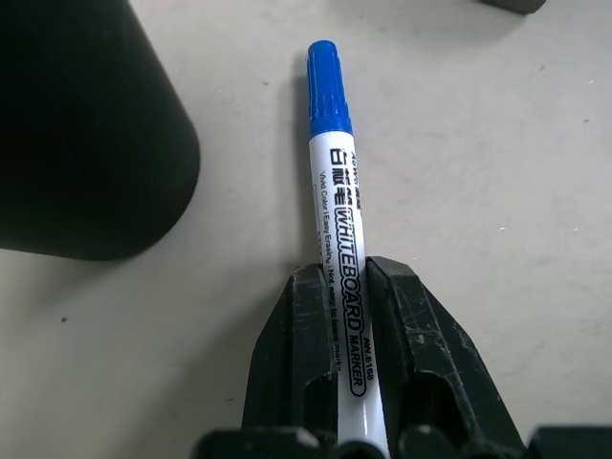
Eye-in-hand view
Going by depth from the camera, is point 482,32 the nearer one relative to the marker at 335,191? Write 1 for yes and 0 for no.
0

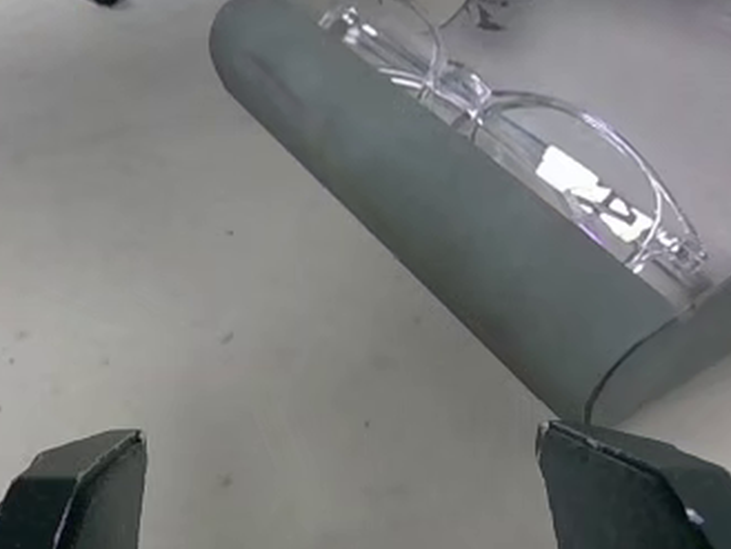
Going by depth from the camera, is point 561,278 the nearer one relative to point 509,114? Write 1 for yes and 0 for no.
1

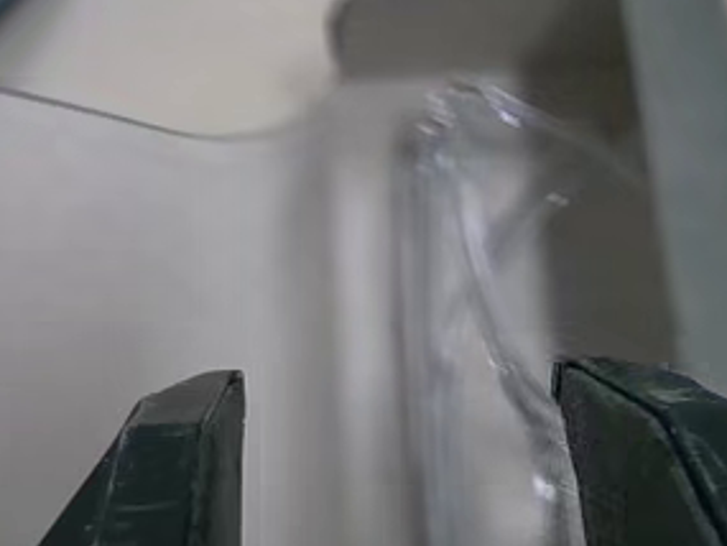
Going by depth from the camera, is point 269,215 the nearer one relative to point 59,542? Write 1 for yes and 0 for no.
0

